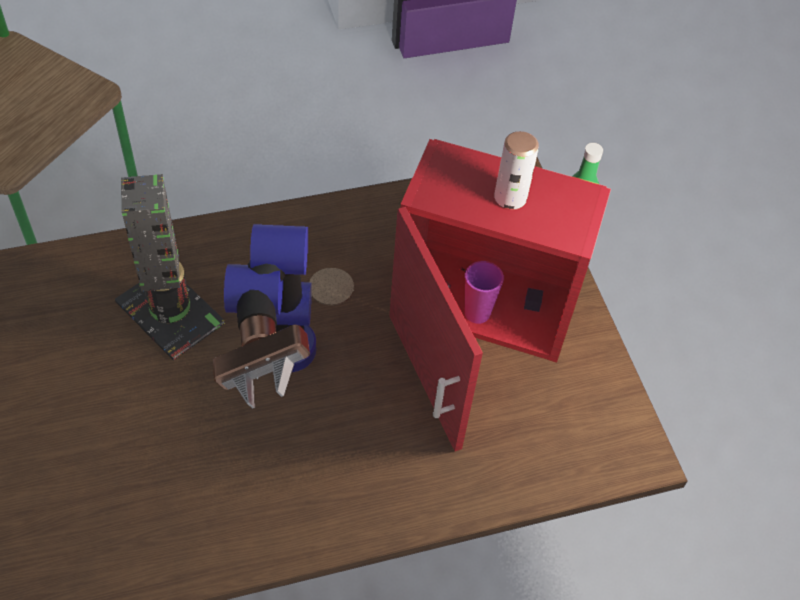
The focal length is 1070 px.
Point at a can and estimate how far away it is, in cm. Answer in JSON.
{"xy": [516, 169], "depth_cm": 166.2}
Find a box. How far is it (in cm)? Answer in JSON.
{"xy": [150, 231], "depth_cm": 172.1}
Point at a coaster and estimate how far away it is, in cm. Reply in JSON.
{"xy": [331, 286], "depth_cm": 201.8}
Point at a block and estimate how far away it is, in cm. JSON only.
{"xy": [533, 299], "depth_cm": 197.4}
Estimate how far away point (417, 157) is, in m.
3.323
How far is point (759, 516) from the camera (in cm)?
268.3
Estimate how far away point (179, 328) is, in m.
1.939
